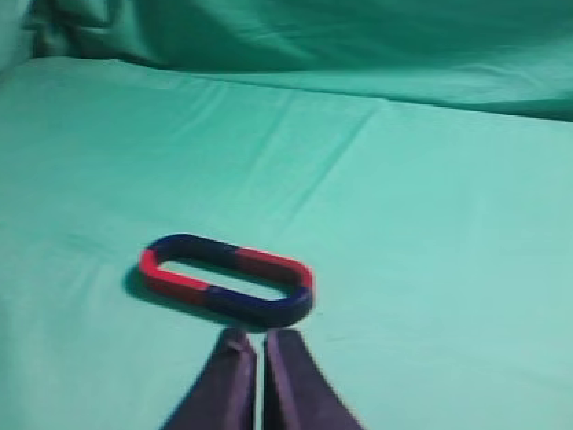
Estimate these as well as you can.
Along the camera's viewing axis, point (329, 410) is 9 cm out.
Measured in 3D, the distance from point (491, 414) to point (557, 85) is 41 cm.
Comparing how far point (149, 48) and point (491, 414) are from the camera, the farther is point (149, 48).
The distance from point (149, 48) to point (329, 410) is 92 cm.
